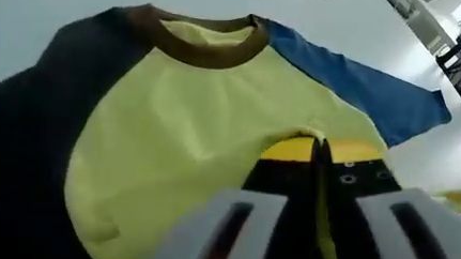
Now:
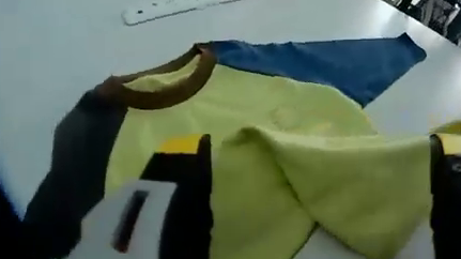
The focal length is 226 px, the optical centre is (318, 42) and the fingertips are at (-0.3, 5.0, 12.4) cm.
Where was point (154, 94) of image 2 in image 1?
[190, 47]
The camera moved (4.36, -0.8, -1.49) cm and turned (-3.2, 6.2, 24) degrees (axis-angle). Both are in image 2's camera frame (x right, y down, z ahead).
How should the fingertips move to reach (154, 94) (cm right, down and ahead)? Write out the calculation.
Same point in image 1: (190, 47)
Lens distortion: too large to triangulate
Depth by eye: about 17.5 cm
Right of the camera: about -16.2 cm
Down from the camera: about 5.2 cm
Offset = (right, down, depth) - fingertips = (-16.2, 5.2, 17.5) - (-0.3, 5.0, 12.4) = (-15.9, 0.2, 5.1) cm
Between the fingers? no
